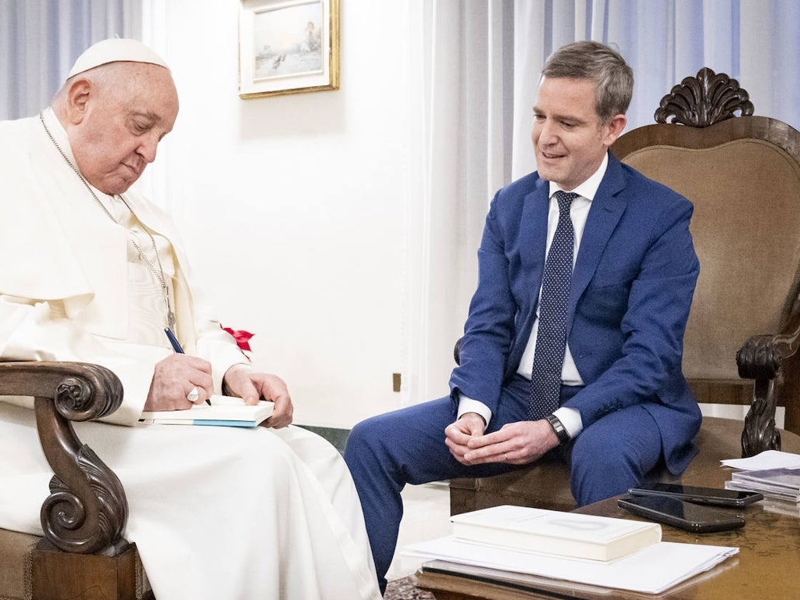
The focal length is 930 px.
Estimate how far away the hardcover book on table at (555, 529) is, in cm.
142.9
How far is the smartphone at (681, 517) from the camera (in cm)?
169.2
